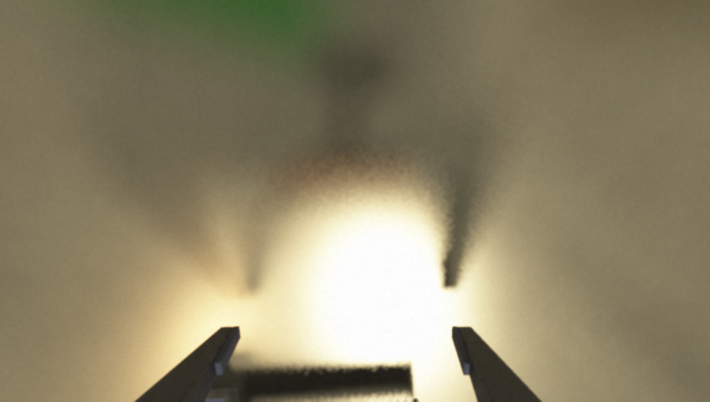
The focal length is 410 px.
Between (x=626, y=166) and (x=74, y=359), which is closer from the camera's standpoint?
(x=626, y=166)

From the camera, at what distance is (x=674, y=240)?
0.154 m

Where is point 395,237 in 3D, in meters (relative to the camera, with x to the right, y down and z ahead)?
(0.015, 0.014, 0.153)

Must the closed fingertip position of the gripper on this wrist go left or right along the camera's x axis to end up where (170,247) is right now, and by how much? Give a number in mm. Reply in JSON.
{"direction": "left", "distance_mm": 66}

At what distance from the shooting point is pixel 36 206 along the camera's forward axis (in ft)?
0.489

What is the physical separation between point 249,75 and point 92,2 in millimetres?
53

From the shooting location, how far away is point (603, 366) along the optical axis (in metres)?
0.171

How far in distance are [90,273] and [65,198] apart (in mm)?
31

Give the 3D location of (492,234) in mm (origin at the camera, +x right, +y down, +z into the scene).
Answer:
(52, 12, 153)

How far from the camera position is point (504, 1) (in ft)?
0.424

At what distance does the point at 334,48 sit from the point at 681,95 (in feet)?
0.388

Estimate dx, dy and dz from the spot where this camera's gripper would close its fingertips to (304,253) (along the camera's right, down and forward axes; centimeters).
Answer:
(-1.6, -2.8, 0.6)

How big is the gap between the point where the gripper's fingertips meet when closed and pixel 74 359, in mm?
116

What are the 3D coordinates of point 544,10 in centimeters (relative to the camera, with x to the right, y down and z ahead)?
(6.1, -6.1, 13.0)

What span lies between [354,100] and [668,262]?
13.5 cm

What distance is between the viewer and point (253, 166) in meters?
0.145

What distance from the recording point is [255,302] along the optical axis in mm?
161

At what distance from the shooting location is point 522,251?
155 millimetres

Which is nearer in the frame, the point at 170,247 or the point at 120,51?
the point at 120,51

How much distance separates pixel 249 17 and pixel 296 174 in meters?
0.053

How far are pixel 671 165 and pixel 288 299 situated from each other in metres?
0.149

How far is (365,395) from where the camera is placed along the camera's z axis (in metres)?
0.175

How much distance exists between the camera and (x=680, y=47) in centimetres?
13.4
